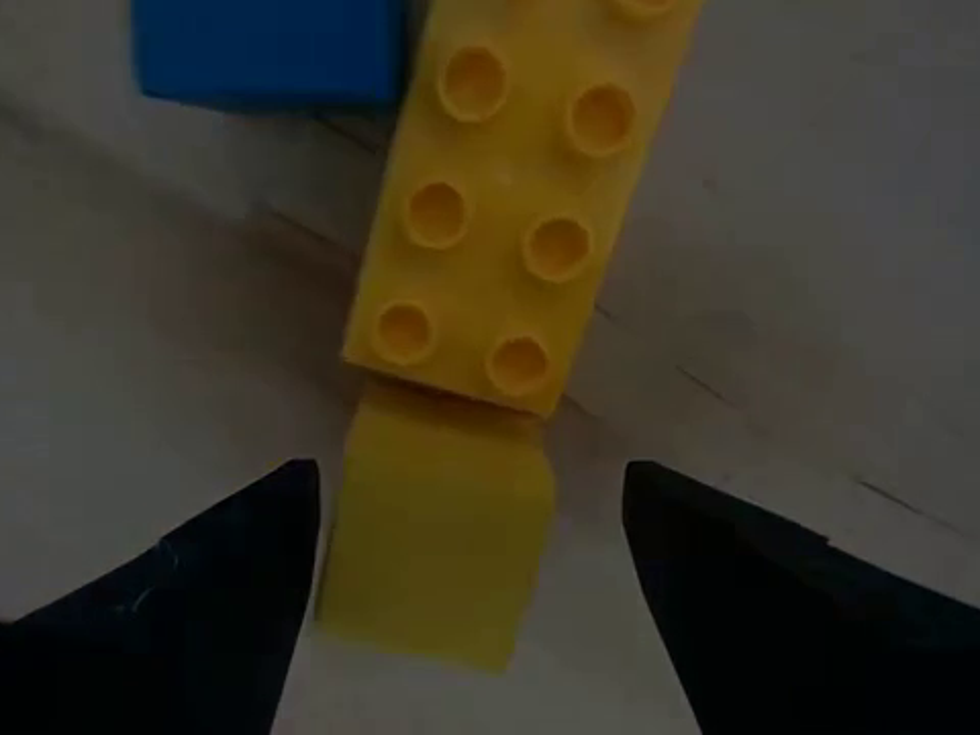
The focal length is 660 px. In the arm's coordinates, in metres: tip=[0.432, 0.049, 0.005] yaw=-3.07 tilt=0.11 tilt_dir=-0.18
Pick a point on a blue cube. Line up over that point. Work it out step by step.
Blue cube: pixel (266, 47)
Going straight down, the gripper lands at: (477, 484)
Offset right in the picture ≈ -0.026 m
Offset up in the picture ≈ 0.063 m
Picture right, in the arm's axes = (cos(yaw), sin(yaw)) = (cos(-3.07), sin(-3.07)) = (-0.997, -0.072)
Picture up, in the arm's axes = (-sin(yaw), cos(yaw)) = (0.072, -0.997)
Move = offset right · picture right + offset up · picture up = -0.026 · (-0.997, -0.072) + 0.063 · (0.072, -0.997) = (0.030, -0.061) m
Goal = tip + move = (0.432, 0.049) + (0.030, -0.061) = (0.462, -0.012) m
Distance to move = √(0.030² + (-0.061)²) = 0.068 m
Lined up to begin with (within 0.02 m)? 0.068 ≥ 0.02, so no
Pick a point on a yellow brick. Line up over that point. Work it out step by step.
Yellow brick: pixel (521, 194)
Going straight down, the gripper lands at: (477, 484)
Offset right in the picture ≈ 0.003 m
Offset up in the picture ≈ 0.047 m
Picture right, in the arm's axes = (cos(yaw), sin(yaw)) = (cos(-3.07), sin(-3.07)) = (-0.997, -0.072)
Picture up, in the arm's axes = (-sin(yaw), cos(yaw)) = (0.072, -0.997)
Move = offset right · picture right + offset up · picture up = 0.003 · (-0.997, -0.072) + 0.047 · (0.072, -0.997) = (0.000, -0.047) m
Goal = tip + move = (0.432, 0.049) + (0.000, -0.047) = (0.432, 0.002) m
Distance to move = √(0.000² + (-0.047)²) = 0.047 m
Lined up to begin with (within 0.02 m)? 0.047 ≥ 0.02, so no
